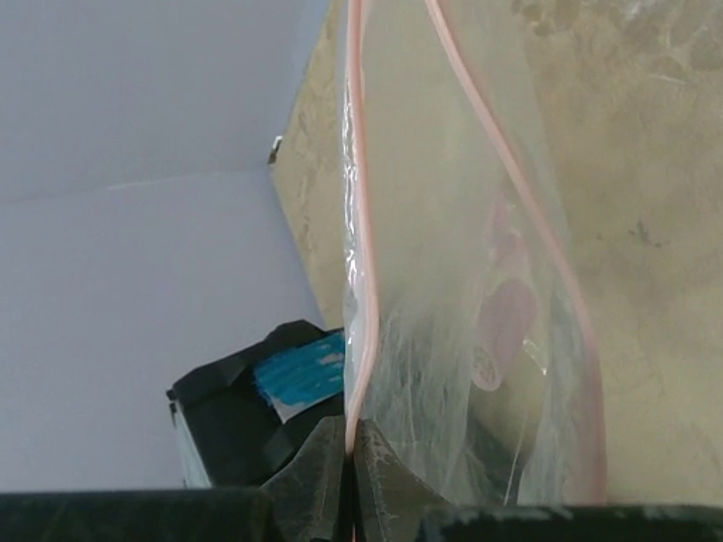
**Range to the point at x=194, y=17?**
About 21.7 inches.

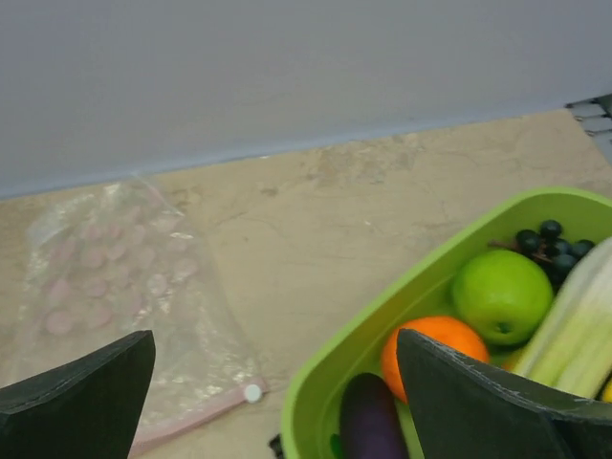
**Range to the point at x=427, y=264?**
About 14.2 inches.

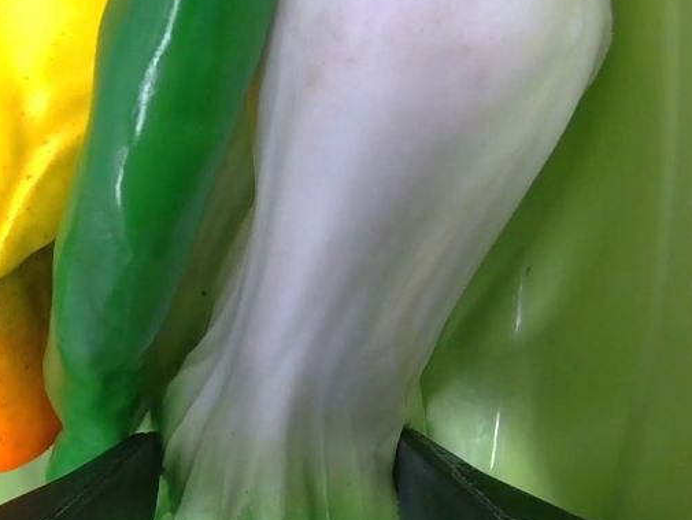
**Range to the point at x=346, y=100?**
About 3.8 inches.

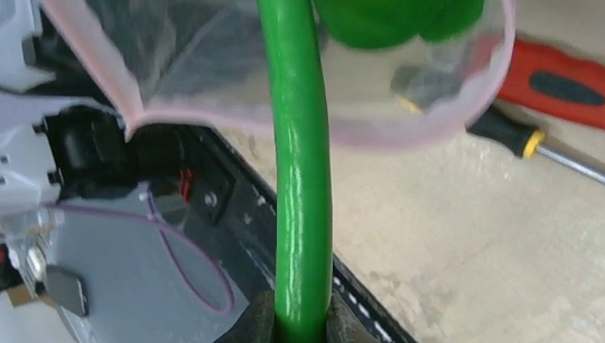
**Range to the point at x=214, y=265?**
About 21.7 inches.

